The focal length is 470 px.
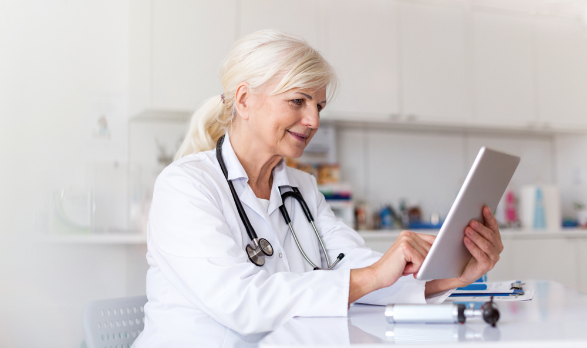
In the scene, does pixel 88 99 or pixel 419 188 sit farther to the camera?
pixel 419 188

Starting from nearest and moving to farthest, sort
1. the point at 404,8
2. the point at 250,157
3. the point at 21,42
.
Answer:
the point at 250,157 < the point at 21,42 < the point at 404,8

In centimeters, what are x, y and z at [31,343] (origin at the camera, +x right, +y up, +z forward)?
(-124, -80, 222)

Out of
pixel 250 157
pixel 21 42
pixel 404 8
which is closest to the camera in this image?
pixel 250 157

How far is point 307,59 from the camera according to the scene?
4.13 feet

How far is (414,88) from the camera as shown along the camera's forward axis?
3.16 meters

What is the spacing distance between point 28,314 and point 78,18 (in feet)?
5.19

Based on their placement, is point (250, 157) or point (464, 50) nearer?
point (250, 157)

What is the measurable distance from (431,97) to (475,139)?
0.75 meters

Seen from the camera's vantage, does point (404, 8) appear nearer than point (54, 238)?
No

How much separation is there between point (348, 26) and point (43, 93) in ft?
5.99

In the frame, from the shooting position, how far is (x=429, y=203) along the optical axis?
139 inches

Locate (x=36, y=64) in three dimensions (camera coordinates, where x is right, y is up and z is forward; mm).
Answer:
(-1285, 547, 2344)

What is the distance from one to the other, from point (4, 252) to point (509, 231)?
2.94 meters

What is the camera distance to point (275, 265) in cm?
120

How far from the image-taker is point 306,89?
1258 millimetres

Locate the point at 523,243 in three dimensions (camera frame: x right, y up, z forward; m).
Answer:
(1.54, -0.46, 3.13)

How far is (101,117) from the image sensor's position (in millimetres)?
2740

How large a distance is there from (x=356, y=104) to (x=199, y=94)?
100 cm

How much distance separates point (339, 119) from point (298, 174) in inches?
57.6

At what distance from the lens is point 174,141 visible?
9.62ft

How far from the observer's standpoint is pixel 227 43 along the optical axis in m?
2.77

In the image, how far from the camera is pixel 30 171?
2.27 m
